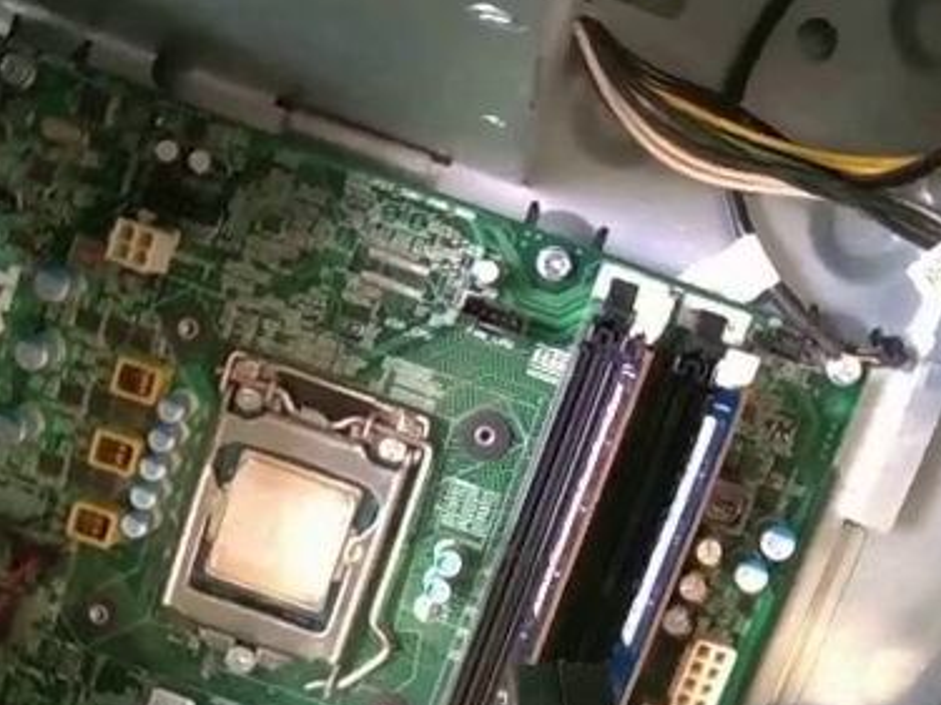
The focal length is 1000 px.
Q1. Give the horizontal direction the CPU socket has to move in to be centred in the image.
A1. Right

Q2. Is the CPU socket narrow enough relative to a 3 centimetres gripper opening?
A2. No

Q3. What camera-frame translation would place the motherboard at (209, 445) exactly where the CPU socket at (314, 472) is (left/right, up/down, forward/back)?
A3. 2.5 centimetres to the right, 0.7 centimetres down, 0.0 centimetres forward

